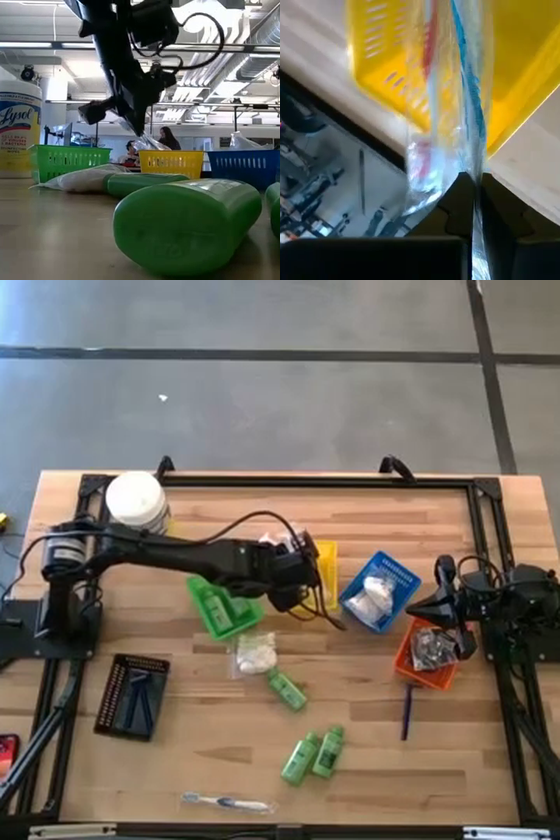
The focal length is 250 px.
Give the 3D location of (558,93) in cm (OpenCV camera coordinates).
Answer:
(8.9, -3.0, 15.2)

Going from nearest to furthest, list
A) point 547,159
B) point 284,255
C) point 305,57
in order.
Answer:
1. point 284,255
2. point 547,159
3. point 305,57

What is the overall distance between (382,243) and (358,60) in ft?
0.503

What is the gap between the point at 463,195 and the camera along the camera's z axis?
0.255 feet

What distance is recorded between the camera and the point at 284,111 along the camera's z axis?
413 mm

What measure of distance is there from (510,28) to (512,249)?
0.127 metres

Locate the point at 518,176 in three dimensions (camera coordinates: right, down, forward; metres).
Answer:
(0.096, 0.035, 0.234)

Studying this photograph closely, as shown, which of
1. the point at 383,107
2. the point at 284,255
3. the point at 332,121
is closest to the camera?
the point at 284,255

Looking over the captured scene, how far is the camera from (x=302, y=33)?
303 millimetres

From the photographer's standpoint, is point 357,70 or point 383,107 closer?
point 357,70

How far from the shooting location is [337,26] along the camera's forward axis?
0.837ft

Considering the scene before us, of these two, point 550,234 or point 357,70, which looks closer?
point 550,234

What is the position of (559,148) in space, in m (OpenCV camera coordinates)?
(0.107, 0.007, 0.180)

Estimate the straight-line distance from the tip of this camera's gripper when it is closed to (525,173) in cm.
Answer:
13.9

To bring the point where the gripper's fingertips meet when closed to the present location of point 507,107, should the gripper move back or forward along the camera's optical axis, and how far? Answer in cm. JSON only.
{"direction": "forward", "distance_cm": 6.8}

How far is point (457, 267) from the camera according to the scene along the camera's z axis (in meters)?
0.035

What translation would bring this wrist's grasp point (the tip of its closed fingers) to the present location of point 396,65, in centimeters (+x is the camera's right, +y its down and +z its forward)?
(-4.2, -7.3, 7.9)

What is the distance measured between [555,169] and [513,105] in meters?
0.076

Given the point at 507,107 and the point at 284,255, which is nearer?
the point at 284,255

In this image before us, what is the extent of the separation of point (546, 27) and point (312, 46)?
0.269 m

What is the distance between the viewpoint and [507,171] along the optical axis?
240 mm

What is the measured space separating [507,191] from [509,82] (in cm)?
10.8

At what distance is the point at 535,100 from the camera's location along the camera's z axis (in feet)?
0.356

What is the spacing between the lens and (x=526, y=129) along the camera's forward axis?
18.9 centimetres

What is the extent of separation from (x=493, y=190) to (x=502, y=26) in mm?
108

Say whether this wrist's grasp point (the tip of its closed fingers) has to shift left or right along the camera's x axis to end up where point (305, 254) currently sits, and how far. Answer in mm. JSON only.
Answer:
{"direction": "left", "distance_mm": 42}

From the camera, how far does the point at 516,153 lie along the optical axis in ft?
0.703
